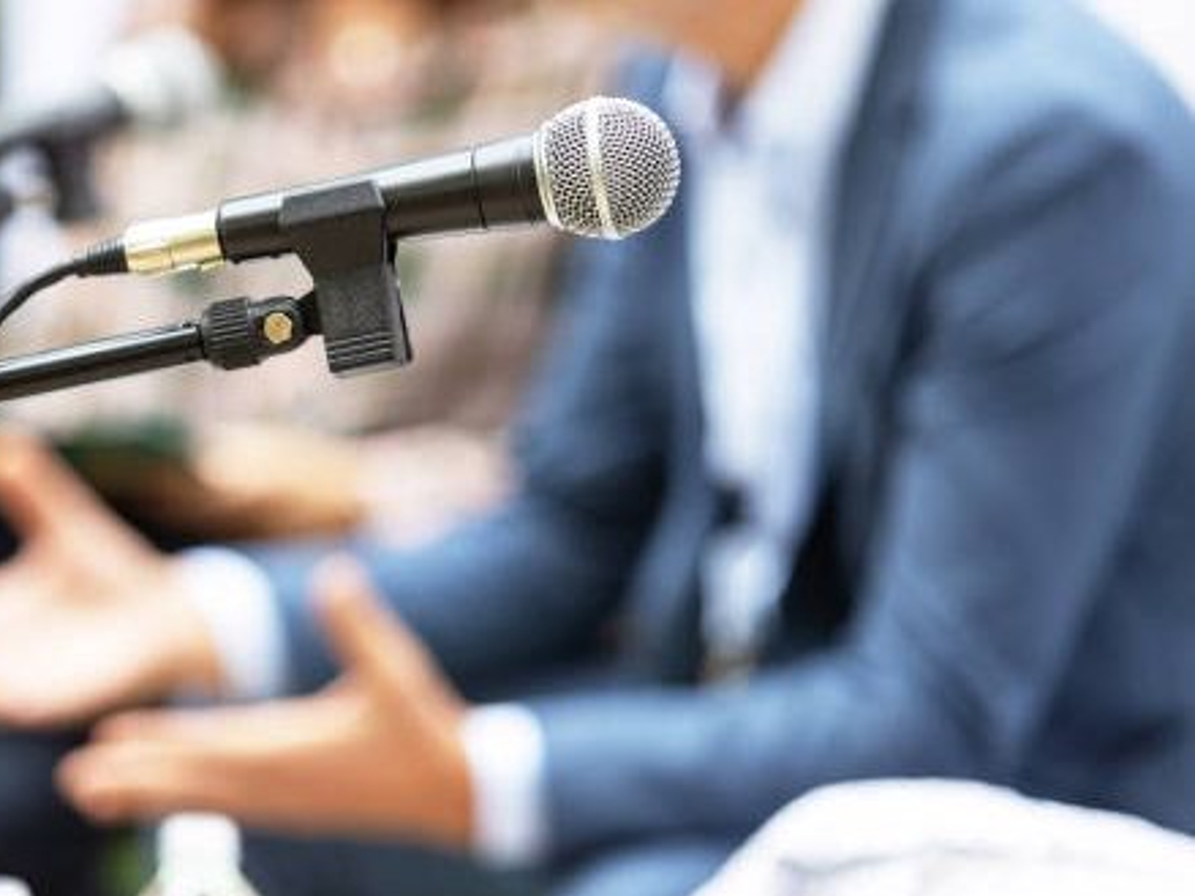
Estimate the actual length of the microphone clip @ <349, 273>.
about 0.06 m
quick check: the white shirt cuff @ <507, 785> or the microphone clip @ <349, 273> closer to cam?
the microphone clip
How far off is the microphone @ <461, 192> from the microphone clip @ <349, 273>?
about 0.05 m
